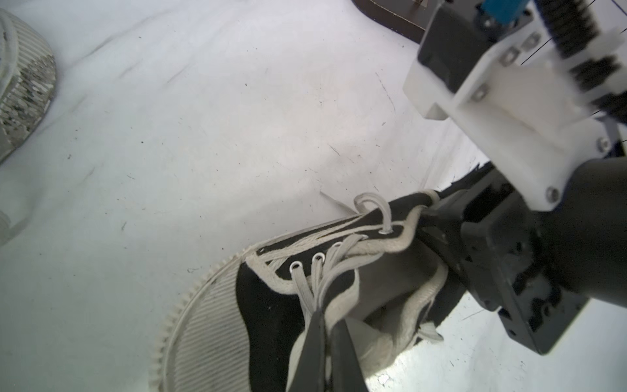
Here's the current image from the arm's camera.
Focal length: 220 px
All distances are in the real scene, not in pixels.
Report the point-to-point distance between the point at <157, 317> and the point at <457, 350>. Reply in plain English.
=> They're about 249 mm apart.
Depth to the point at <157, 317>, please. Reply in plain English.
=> Roughly 157 mm.
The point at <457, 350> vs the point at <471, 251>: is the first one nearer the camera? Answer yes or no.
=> No.
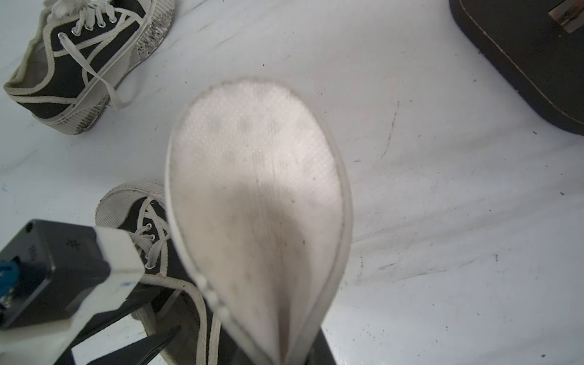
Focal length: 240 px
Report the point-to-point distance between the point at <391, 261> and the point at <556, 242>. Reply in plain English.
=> They're about 138 mm apart.
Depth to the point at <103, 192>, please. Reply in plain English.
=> Roughly 326 mm.
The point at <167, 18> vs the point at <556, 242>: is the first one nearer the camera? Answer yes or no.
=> No.
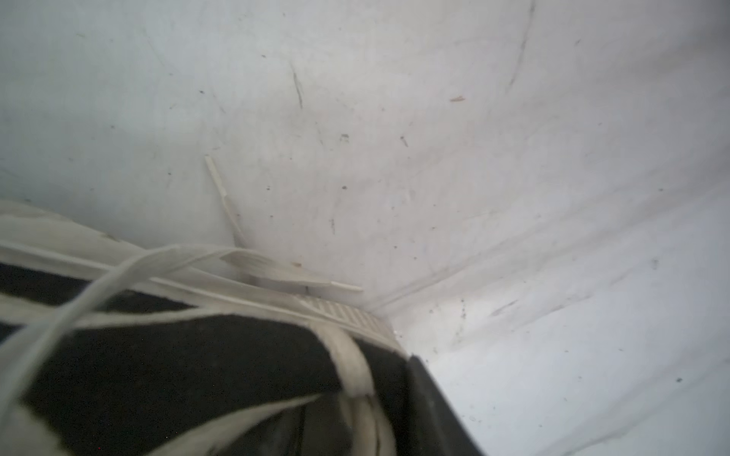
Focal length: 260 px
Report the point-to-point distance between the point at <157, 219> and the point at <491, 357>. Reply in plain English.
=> They're about 175 mm apart.
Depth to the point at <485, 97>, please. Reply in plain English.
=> Roughly 121 mm.
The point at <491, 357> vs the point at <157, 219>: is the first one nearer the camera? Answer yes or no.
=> No.
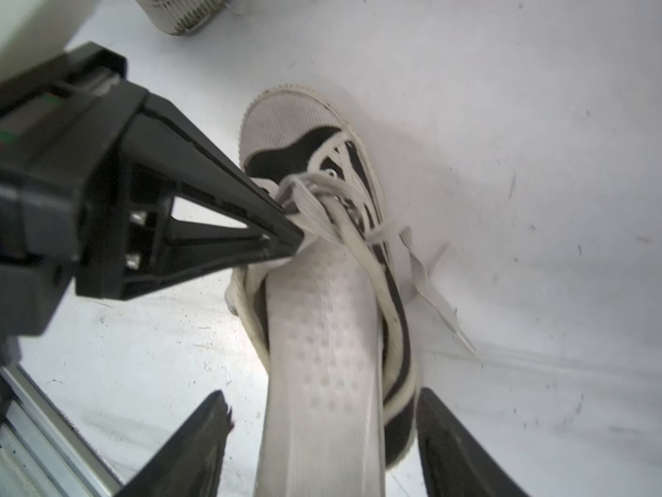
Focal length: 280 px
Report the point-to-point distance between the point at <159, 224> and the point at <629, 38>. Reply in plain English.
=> They're about 291 mm apart.
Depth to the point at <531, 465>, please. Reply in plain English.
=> Roughly 179 mm.
